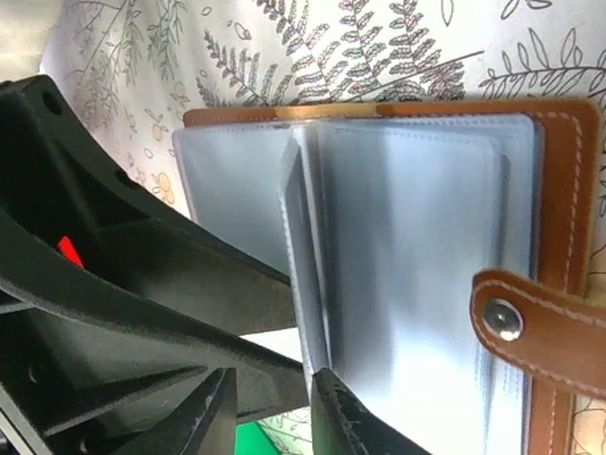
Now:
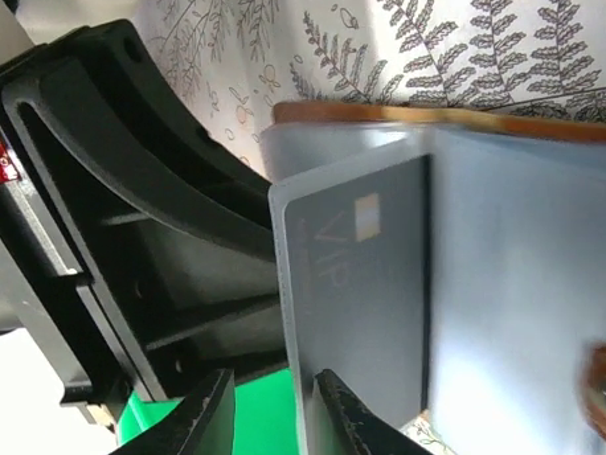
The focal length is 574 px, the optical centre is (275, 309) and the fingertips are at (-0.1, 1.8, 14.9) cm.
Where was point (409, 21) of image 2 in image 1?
[291, 27]
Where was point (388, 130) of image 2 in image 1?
[283, 125]
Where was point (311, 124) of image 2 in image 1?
[217, 126]
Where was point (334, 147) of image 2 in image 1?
[238, 146]
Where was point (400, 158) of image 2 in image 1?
[295, 151]
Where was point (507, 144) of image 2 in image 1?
[382, 126]
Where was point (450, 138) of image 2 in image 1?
[335, 127]
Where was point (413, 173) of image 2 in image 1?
[308, 165]
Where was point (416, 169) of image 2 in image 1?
[310, 161]
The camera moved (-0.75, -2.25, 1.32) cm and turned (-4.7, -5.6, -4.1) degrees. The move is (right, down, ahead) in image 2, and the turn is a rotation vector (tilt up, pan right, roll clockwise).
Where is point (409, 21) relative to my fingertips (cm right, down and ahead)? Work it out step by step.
Match in image 1: (291, 27)
Lens distortion: small
Corrected for the turn = (291, 27) rotated by (4.7, 5.6, 4.1) degrees = (373, -33)
Disparity in y = -33 - 21 = -54 px
Pixels from centre = -33 - 309 = -342 px
Depth = (focal length * move down - pixels from centre * move ahead) / disparity = (574 * (-2.25) - (-342) * 1.32) / (-54) = (-1291.5 - (-451.44)) / (-54) = -840.06 / (-54) = 15.6 cm
Right of the camera = (x - centre x) * depth / focal length = (409 - 275) * 15.6 / 574 = 3.6 cm
Down from the camera = (y - centre y) * depth / focal length = (21 - 309) * 15.6 / 574 = -7.8 cm
Offset = (right, down, depth) - fingertips = (3.6, -7.8, 15.6) - (-0.1, 1.8, 14.9) = (3.7, -9.6, 0.7) cm
Between the fingers? no
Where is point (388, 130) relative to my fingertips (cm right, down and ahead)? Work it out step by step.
Match in image 1: (283, 125)
Lens distortion: small
Corrected for the turn = (283, 125) rotated by (4.7, 5.6, 4.1) degrees = (356, 73)
Disparity in y = 73 - 130 = -57 px
Pixels from centre = 73 - 309 = -236 px
Depth = (focal length * move down - pixels from centre * move ahead) / disparity = (574 * (-2.25) - (-236) * 1.32) / (-57) = (-1291.5 - (-311.52)) / (-57) = -979.98 / (-57) = 17.2 cm
Right of the camera = (x - centre x) * depth / focal length = (388 - 275) * 17.2 / 574 = 3.4 cm
Down from the camera = (y - centre y) * depth / focal length = (130 - 309) * 17.2 / 574 = -5.4 cm
Offset = (right, down, depth) - fingertips = (3.4, -5.4, 17.2) - (-0.1, 1.8, 14.9) = (3.5, -7.2, 2.3) cm
Between the fingers? no
